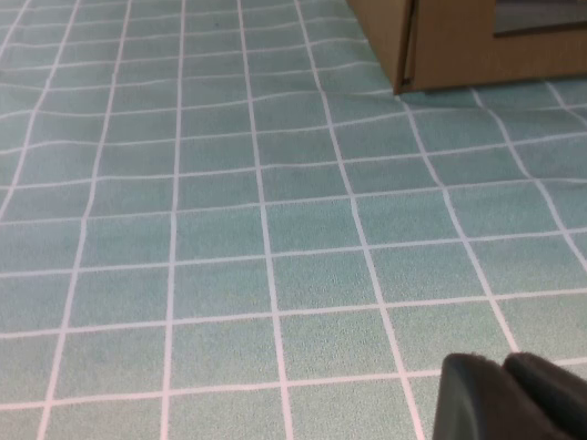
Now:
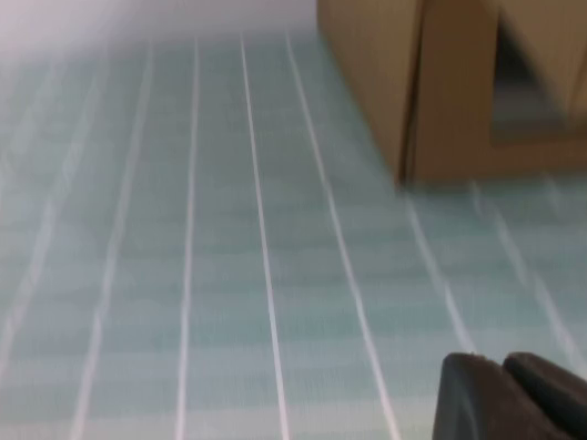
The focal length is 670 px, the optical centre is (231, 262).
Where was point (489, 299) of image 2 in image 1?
[492, 204]
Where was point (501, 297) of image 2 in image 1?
[503, 202]
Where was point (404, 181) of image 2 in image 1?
[403, 88]
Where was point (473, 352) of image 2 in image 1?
[474, 258]
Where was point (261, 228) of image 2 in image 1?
[255, 142]
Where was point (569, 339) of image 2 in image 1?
[573, 241]
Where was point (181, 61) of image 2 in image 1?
out of view
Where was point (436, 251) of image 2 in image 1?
[437, 157]
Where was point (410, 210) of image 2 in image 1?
[409, 117]
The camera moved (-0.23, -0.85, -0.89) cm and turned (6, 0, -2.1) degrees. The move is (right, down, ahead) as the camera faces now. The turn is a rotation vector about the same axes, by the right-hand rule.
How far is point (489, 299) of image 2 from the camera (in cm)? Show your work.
In image 1: (492, 204)
Lens distortion: small
Corrected for the turn = (492, 204) rotated by (-6, 0, 2.1) degrees = (492, 284)
Disparity in y = 284 - 299 = -15 px
Pixels from centre = 284 - 262 = 22 px
Depth = (focal length × move down - pixels from centre × move ahead) / disparity = (670 × (-0.85) - 22 × (-0.89)) / (-15) = (-569.5 - (-19.58)) / (-15) = -549.92 / (-15) = 36.7 cm
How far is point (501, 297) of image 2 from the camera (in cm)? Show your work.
In image 1: (503, 202)
Lens distortion: small
Corrected for the turn = (503, 202) rotated by (-6, 0, 2.1) degrees = (503, 282)
Disparity in y = 282 - 297 = -15 px
Pixels from centre = 282 - 262 = 20 px
Depth = (focal length × move down - pixels from centre × move ahead) / disparity = (670 × (-0.85) - 20 × (-0.89)) / (-15) = (-569.5 - (-17.8)) / (-15) = -551.7 / (-15) = 36.8 cm
